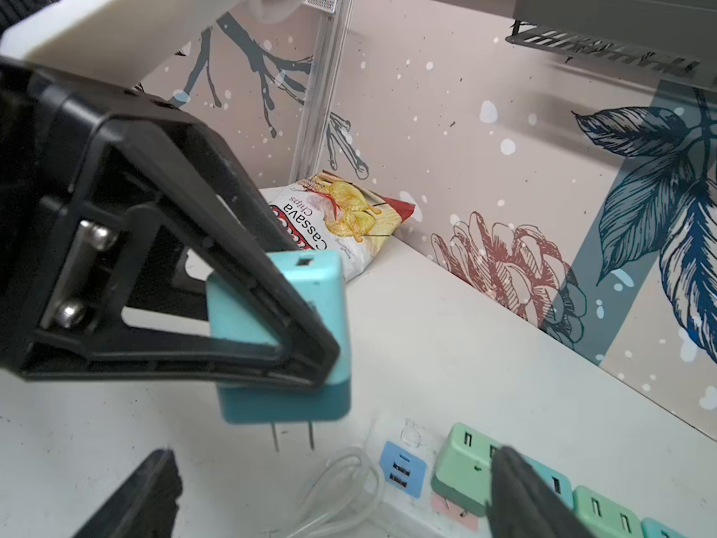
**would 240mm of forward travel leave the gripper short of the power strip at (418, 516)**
no

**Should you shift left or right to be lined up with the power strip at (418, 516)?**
Right.

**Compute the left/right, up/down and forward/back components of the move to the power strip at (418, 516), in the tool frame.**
60mm to the right, 211mm down, 114mm forward.

